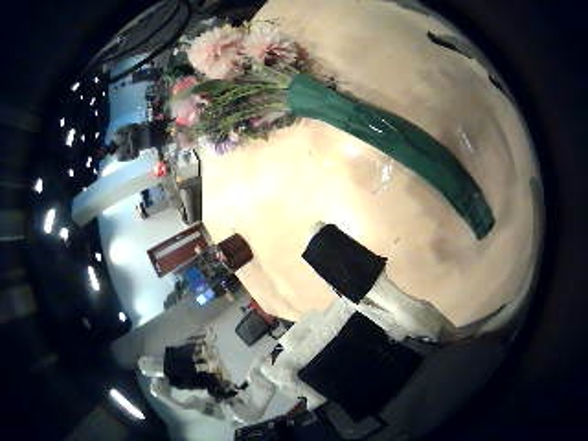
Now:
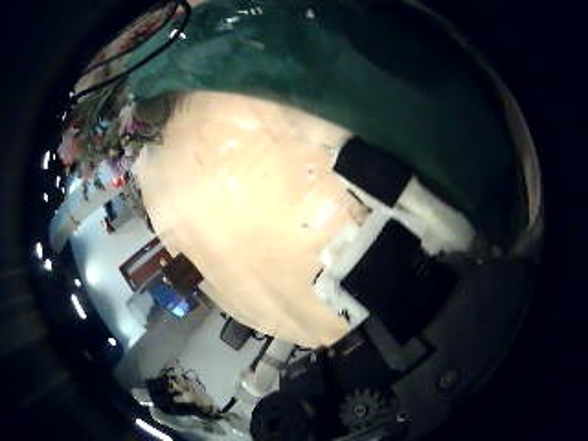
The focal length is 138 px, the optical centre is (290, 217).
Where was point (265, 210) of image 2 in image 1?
[351, 185]
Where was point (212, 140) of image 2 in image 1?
[325, 146]
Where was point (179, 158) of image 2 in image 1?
[287, 152]
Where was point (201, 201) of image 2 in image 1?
[299, 181]
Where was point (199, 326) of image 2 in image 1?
[215, 317]
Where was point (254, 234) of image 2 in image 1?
[339, 200]
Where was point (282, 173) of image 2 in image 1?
[364, 167]
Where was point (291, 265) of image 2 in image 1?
[358, 220]
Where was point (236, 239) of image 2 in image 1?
[321, 206]
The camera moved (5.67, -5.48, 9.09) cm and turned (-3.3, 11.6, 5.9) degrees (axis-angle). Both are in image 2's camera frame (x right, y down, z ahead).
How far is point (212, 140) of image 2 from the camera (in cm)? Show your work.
Same point in image 1: (325, 146)
Lens distortion: too large to triangulate
Estimated depth ≈ 8.2 cm
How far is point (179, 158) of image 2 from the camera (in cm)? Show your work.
Same point in image 1: (287, 152)
Lens distortion: too large to triangulate
Estimated depth ≈ 11.3 cm
